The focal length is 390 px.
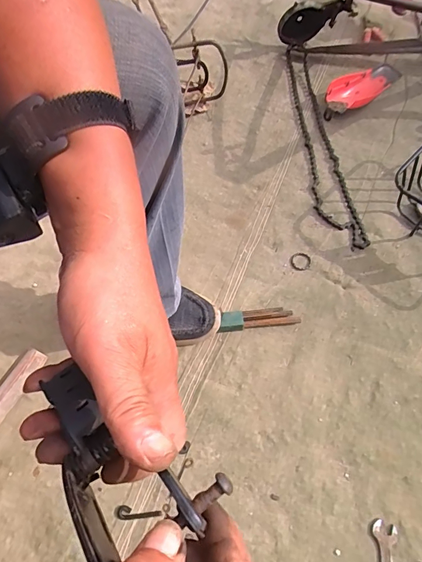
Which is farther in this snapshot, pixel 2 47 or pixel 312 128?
pixel 312 128

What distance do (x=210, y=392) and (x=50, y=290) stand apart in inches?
13.75

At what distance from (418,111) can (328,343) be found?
1.708 ft

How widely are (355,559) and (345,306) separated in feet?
1.197

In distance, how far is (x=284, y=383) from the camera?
63.1 cm

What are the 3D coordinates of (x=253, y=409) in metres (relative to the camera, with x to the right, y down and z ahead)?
(0.067, 0.203, 0.616)

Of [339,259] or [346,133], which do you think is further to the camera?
[346,133]

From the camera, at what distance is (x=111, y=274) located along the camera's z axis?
0.200 meters

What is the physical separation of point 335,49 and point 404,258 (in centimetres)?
46.2

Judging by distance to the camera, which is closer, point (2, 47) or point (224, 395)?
point (2, 47)

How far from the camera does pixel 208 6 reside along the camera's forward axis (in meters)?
1.043

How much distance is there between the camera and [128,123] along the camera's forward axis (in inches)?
9.48

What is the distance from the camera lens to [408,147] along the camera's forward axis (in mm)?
776

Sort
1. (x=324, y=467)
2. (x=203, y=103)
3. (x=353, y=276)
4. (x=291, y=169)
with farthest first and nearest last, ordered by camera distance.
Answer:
1. (x=203, y=103)
2. (x=291, y=169)
3. (x=353, y=276)
4. (x=324, y=467)

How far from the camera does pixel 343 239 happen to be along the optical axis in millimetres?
718

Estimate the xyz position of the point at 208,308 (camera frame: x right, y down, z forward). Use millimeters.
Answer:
(-3, 46, 644)

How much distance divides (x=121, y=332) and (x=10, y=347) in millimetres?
583

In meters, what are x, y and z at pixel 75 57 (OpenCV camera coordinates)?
(-0.077, -0.126, 0.221)

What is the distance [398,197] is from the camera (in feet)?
2.378

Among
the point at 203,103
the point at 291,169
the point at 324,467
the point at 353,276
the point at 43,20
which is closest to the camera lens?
the point at 43,20

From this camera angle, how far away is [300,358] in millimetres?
645

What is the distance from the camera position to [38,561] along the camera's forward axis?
1.814 ft

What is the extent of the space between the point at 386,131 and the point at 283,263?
0.353m
